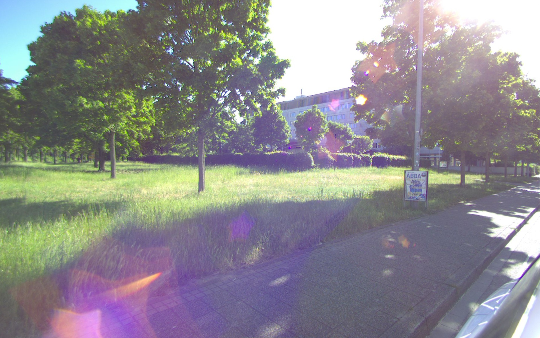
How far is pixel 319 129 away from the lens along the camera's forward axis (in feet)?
119

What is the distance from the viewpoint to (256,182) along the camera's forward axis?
16.2m

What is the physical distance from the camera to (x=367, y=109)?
13059 millimetres

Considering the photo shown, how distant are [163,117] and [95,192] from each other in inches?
160

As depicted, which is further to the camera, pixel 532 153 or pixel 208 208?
pixel 532 153

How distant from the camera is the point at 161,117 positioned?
9557mm

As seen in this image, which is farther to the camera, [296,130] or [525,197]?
[296,130]

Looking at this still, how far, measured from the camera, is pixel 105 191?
10442mm

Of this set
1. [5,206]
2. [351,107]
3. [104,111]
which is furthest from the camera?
[104,111]

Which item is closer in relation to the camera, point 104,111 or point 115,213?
point 115,213

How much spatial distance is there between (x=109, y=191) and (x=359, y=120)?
11.7m

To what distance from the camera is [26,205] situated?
675 cm

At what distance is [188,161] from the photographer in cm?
5217

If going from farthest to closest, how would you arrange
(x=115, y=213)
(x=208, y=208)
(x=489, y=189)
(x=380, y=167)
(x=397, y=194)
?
1. (x=380, y=167)
2. (x=489, y=189)
3. (x=397, y=194)
4. (x=208, y=208)
5. (x=115, y=213)

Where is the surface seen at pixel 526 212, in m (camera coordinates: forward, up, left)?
(8.74, -1.40, -8.13)

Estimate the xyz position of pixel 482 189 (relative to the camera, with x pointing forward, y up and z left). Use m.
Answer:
(16.13, -1.32, -12.46)

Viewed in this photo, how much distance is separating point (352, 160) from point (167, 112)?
30.6m

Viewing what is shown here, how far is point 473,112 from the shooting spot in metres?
10.6

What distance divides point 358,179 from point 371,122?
256 inches

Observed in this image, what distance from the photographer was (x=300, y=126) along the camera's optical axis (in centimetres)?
3528

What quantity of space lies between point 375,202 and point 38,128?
24.5m

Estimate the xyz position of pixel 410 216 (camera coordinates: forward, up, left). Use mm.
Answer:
(7330, -1268, -3788)

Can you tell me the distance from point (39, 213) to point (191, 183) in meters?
8.31
